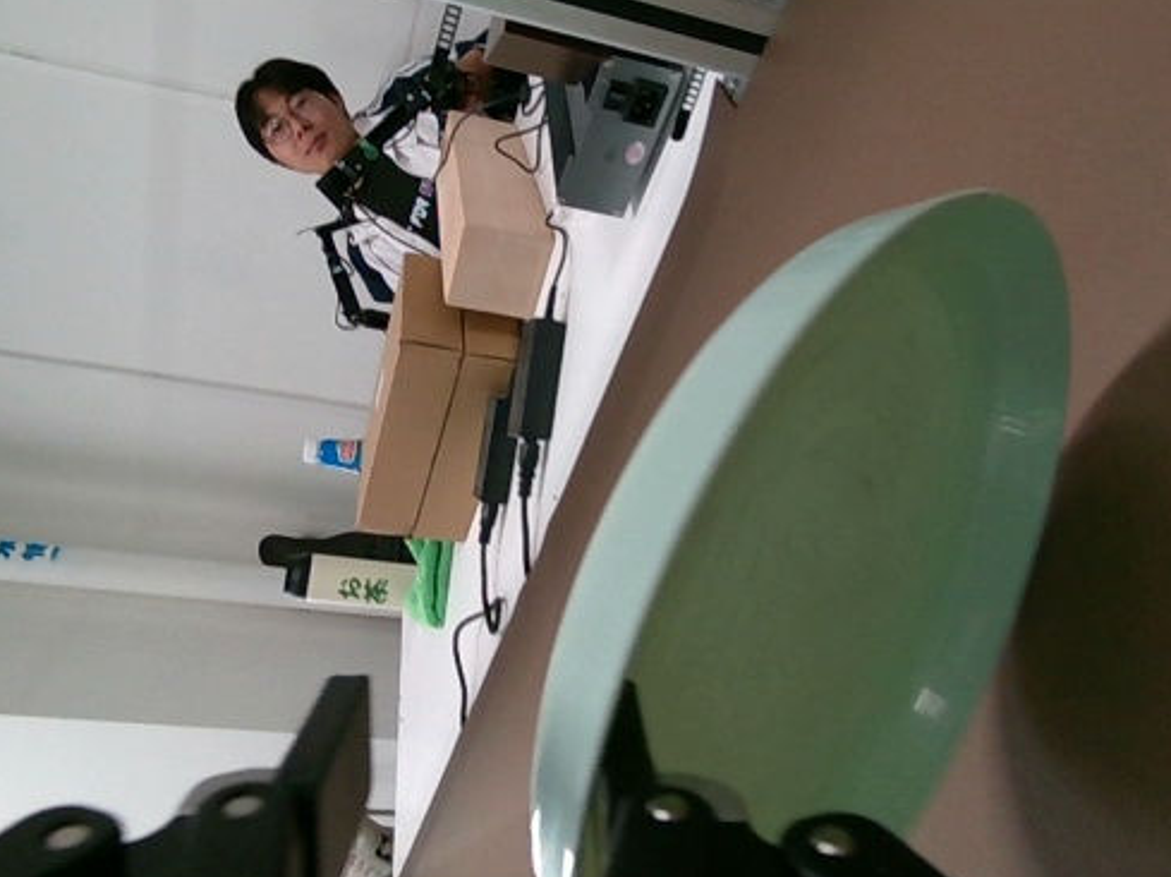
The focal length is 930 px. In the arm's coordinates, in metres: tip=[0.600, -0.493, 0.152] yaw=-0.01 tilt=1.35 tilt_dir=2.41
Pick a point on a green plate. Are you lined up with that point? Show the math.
Green plate: pixel (801, 578)
Spot straight below the gripper: (698, 743)
Error right in the picture: about 0.007 m
Error up in the picture: about 0.033 m
Picture right, in the arm's axes = (cos(yaw), sin(yaw)) = (cos(-0.01), sin(-0.01)) = (1.000, -0.010)
Picture up, in the arm's axes = (-sin(yaw), cos(yaw)) = (0.010, 1.000)
Move = error right * picture right + error up * picture up = 0.007 * (1.000, -0.010) + 0.033 * (0.010, 1.000) = (0.007, 0.033) m
New position = tip + move = (0.600, -0.493) + (0.007, 0.033) = (0.607, -0.460) m
Length of the move = sqrt(0.007^2 + 0.033^2) = 0.034 m
Lined up (within 0.02 m)? 0.034 >= 0.02, so no
